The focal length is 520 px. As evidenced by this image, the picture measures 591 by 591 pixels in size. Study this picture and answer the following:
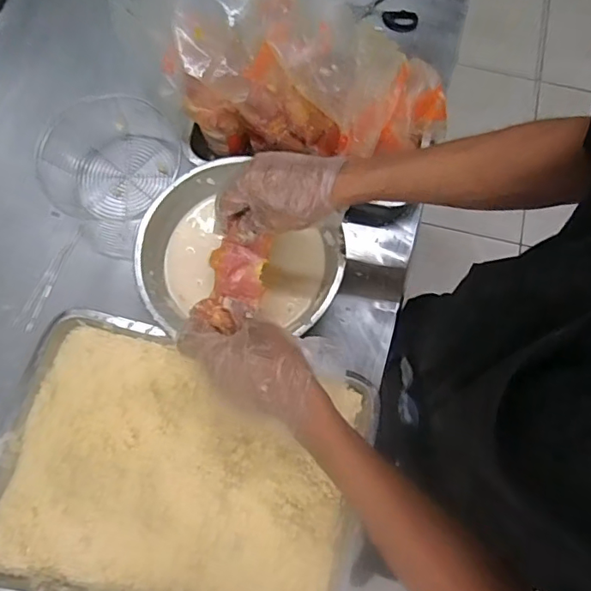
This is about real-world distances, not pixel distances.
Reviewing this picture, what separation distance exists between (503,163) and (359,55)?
0.24 m

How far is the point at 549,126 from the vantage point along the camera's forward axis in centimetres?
43.1

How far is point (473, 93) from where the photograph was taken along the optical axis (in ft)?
6.05

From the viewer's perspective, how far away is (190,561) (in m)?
0.57

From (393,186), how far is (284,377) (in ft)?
0.67

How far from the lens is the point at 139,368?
24.11 inches

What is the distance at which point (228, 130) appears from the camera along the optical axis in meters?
0.63

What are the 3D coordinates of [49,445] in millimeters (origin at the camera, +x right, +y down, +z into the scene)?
(-261, 158, 597)

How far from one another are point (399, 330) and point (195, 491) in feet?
0.94

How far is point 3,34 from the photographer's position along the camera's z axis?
0.78m

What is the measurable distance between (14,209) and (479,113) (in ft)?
5.77

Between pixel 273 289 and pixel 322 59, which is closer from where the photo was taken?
pixel 322 59

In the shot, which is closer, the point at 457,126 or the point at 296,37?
the point at 296,37

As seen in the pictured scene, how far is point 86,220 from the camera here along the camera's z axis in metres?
0.68

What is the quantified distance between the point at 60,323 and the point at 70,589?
266 mm

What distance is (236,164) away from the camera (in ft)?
2.04

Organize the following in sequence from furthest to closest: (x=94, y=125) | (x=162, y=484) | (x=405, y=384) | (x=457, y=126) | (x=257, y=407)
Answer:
(x=457, y=126) > (x=94, y=125) > (x=162, y=484) > (x=405, y=384) > (x=257, y=407)

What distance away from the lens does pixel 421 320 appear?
59.1cm

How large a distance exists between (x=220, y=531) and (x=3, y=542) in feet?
0.71

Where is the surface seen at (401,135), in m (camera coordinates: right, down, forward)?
(0.133, -0.201, 0.630)

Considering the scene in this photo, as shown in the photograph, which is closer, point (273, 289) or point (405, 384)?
point (405, 384)

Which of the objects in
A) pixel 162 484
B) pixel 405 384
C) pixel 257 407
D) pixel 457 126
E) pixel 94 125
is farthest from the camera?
pixel 457 126

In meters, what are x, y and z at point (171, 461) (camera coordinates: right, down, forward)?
(-0.132, 0.178, 0.598)
